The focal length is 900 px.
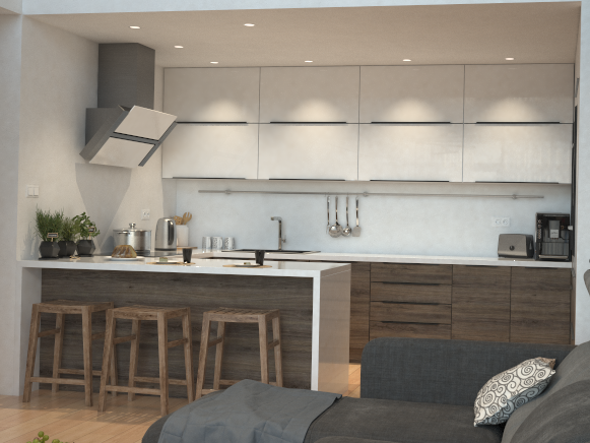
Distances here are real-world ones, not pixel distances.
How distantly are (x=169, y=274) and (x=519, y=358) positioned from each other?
274 cm

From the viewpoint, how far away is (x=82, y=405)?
18.3 feet

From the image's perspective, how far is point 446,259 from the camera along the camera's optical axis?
6884 mm

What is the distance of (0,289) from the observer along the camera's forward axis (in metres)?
5.91

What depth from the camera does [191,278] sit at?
19.0ft

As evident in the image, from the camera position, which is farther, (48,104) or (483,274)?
(483,274)

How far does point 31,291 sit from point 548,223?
3727 mm

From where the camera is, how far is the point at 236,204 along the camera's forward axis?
8.01 m

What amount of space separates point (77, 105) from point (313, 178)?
1985 millimetres

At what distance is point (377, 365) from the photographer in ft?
12.7

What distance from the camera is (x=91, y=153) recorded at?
6486mm

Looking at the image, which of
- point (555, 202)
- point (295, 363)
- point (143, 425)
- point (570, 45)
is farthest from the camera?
point (555, 202)

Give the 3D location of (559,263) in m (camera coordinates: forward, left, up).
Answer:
(6.64, -1.99, -0.32)

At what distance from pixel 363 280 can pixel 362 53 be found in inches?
69.6

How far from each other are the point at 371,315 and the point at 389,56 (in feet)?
6.63

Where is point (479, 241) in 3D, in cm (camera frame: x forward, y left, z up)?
(740, -154, -17)

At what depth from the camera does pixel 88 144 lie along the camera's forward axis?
6.46 meters

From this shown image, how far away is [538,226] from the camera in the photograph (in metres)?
6.80

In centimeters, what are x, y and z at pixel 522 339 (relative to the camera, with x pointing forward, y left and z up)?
(674, -173, -90)

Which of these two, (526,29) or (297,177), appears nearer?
(526,29)

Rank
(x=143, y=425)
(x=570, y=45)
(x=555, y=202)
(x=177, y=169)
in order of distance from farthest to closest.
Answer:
(x=177, y=169) > (x=555, y=202) > (x=570, y=45) > (x=143, y=425)

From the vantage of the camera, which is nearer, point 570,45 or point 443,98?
point 570,45

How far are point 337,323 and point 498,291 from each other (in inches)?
64.9
